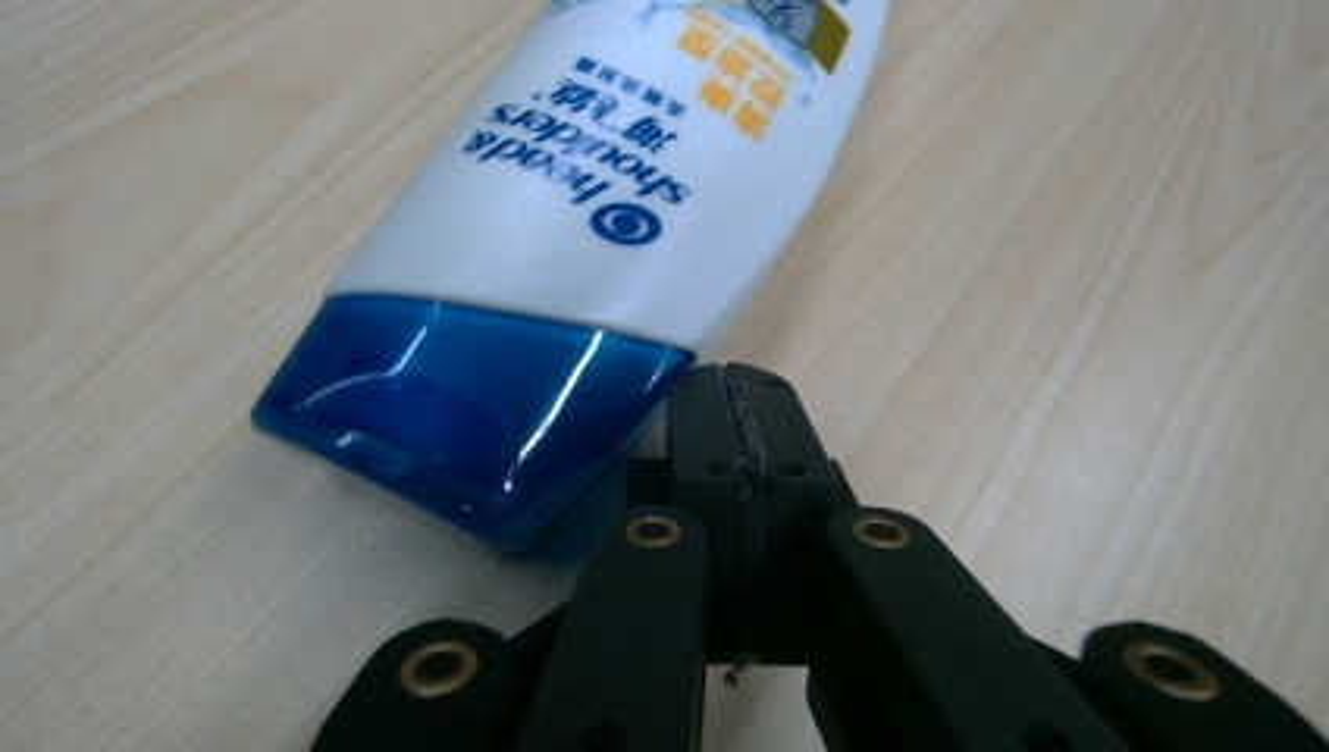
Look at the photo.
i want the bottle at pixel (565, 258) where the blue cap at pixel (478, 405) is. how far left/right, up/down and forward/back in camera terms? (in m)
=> left: 0.011, down: 0.022 and back: 0.007
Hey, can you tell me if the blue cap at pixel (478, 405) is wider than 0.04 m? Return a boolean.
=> False
